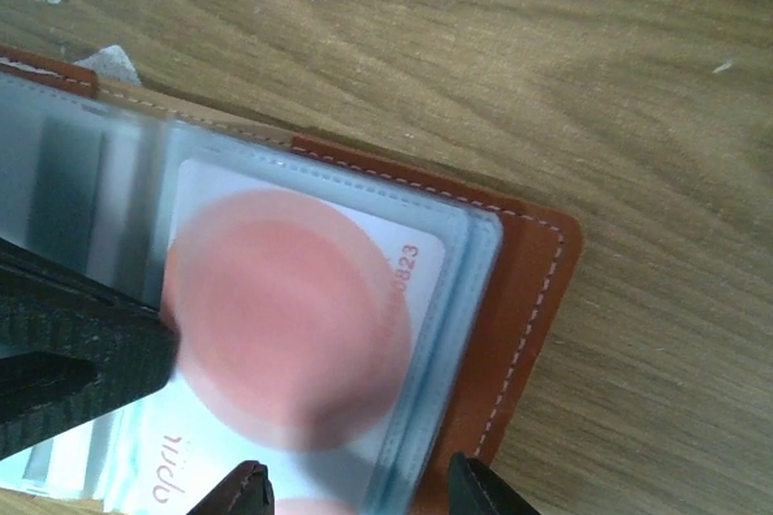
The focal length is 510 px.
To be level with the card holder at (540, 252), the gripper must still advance 2 centimetres.
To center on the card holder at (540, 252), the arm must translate right.
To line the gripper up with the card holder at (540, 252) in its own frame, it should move 3 centimetres right and 4 centimetres up.
